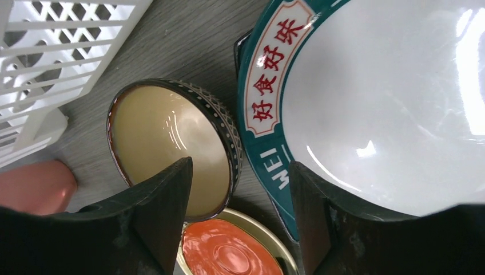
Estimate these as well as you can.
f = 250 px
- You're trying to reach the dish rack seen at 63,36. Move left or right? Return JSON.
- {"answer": "left"}
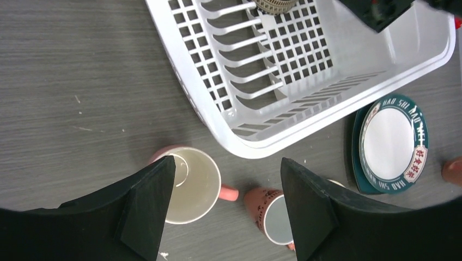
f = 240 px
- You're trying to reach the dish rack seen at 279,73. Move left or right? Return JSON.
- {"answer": "right"}
